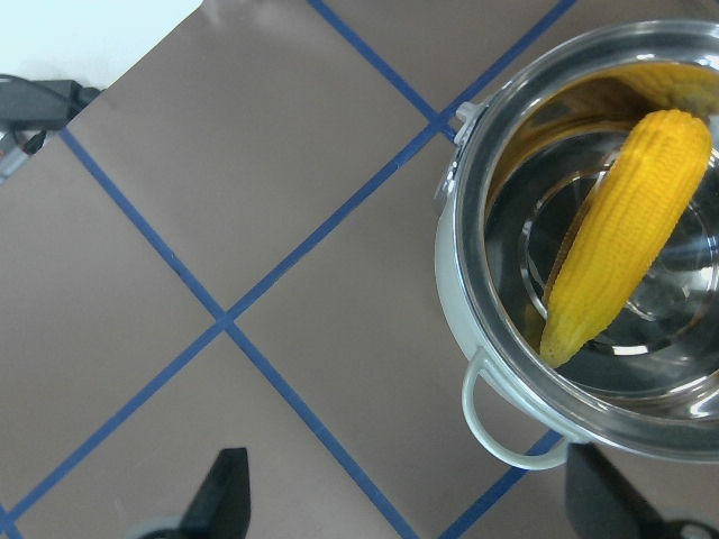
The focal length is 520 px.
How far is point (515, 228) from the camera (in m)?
0.367
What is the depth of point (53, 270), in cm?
45.0
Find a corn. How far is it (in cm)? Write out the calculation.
Location: (643, 197)
Edge pixels: (584, 218), (653, 259)
Span in pixels = sqrt((653 - 584)^2 + (259 - 218)^2) = 80 px
Real span ≈ 4.8 cm
Distance from the camera = focal length * real span / span in pixels = 520 * 4.8 / 80 = 31.2 cm
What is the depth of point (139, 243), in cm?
44.6
